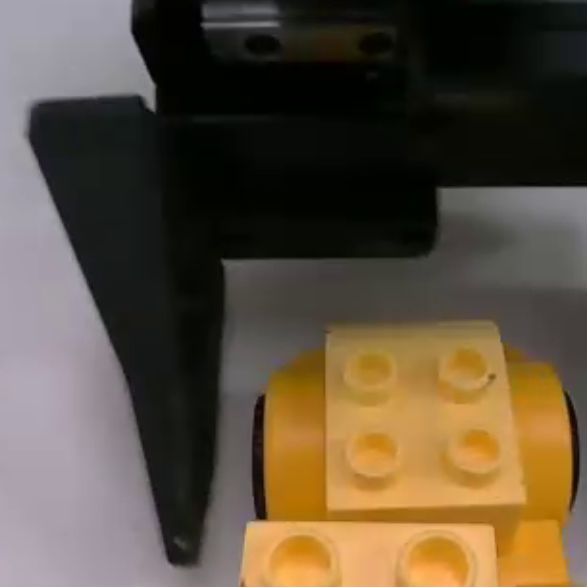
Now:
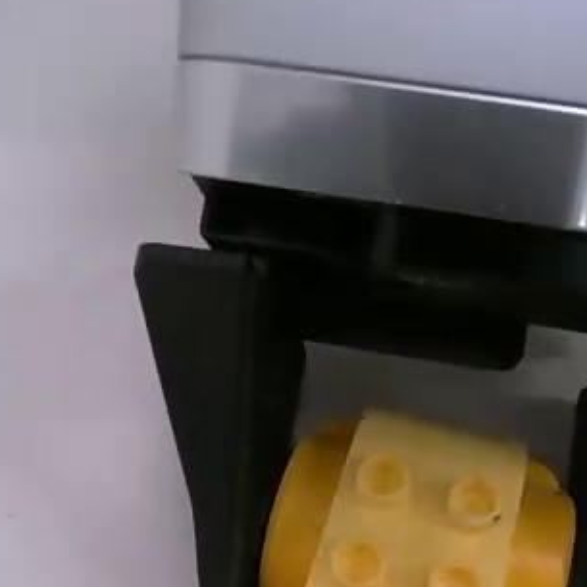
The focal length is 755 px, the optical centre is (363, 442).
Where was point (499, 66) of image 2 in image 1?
moved
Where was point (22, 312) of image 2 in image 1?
out of view
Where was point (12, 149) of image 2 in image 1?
out of view
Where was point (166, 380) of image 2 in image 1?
moved
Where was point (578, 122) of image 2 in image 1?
moved
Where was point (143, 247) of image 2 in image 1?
moved
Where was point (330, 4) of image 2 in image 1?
out of view
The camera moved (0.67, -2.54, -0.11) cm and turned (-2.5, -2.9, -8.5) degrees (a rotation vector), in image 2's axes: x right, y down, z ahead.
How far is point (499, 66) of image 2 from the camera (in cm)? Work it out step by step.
Match in image 1: it moved, so can't triangulate
Depth by eye: about 7.7 cm
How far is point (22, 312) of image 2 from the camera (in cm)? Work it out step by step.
Match in image 1: out of view, so can't triangulate
Depth by eye: about 19.7 cm
